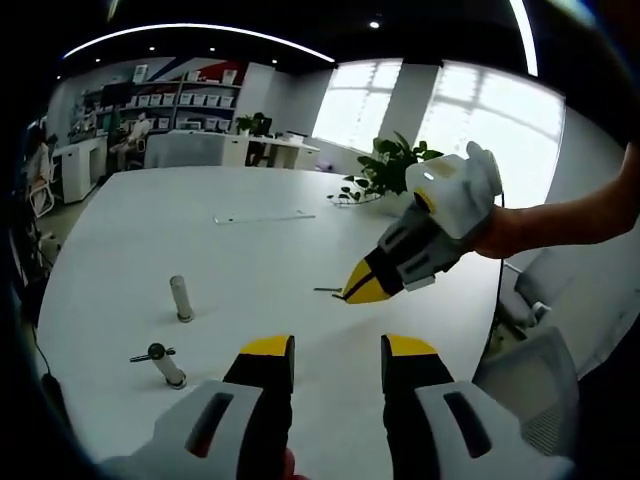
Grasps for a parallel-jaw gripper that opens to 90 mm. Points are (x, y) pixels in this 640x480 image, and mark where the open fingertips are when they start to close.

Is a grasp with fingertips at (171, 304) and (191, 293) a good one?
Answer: Yes

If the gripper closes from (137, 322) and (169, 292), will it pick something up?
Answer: No

